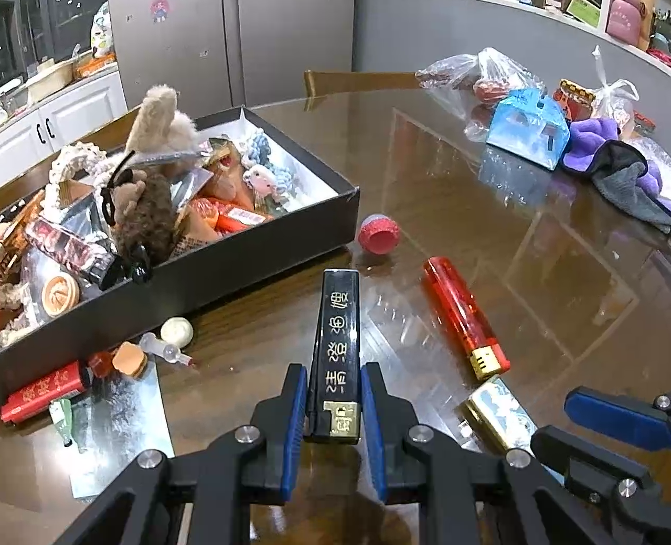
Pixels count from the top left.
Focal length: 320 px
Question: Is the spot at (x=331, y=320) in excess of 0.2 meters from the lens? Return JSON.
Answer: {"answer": false}

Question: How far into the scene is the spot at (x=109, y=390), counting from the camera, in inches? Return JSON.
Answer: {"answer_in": 5.4}

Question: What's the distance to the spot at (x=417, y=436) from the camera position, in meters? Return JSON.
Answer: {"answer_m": 0.075}

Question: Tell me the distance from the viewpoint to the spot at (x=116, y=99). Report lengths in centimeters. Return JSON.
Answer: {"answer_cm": 107.2}

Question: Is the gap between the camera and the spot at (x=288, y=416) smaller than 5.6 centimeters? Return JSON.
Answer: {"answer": false}

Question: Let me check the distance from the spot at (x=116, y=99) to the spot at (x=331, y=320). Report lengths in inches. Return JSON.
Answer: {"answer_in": 63.1}

